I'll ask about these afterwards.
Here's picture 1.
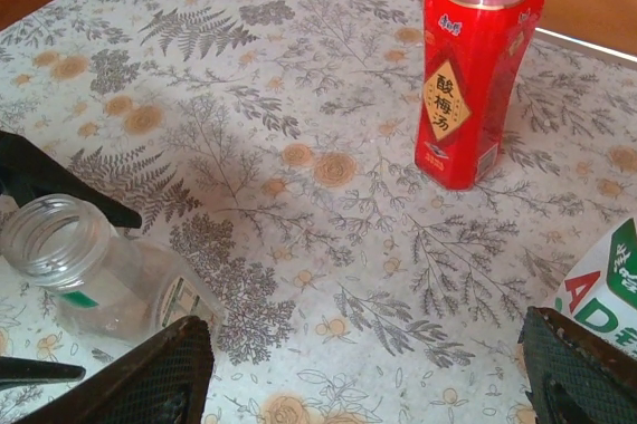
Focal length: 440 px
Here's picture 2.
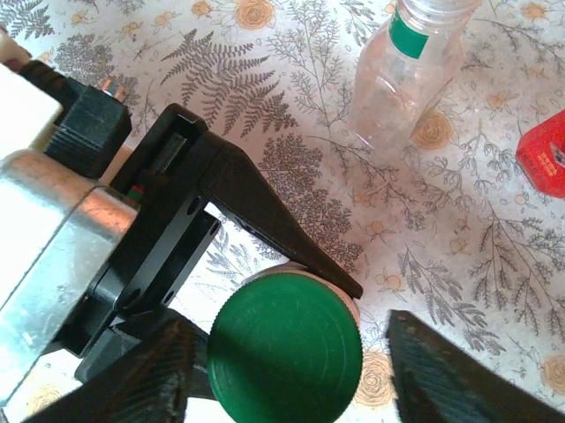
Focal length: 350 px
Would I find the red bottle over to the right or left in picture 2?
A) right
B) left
A
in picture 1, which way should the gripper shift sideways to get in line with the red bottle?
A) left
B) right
B
